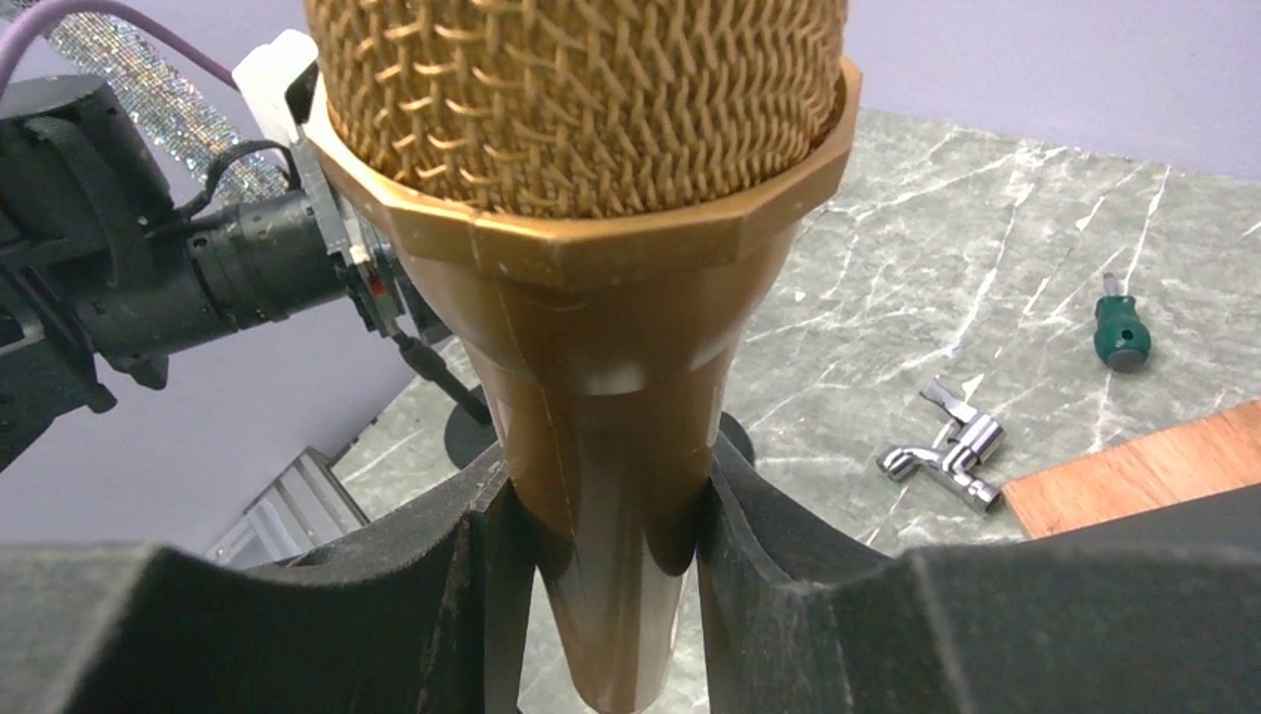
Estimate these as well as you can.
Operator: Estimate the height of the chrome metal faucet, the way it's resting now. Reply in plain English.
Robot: The chrome metal faucet rises 2.8 centimetres from the table.
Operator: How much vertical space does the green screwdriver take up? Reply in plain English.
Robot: The green screwdriver rises 3.3 centimetres from the table.
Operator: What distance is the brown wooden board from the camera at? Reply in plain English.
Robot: In camera coordinates, the brown wooden board has a depth of 42.1 centimetres.
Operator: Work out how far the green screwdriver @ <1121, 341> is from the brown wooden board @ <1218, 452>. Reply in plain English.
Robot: Straight-line distance, the green screwdriver @ <1121, 341> to the brown wooden board @ <1218, 452>: 9.2 centimetres.
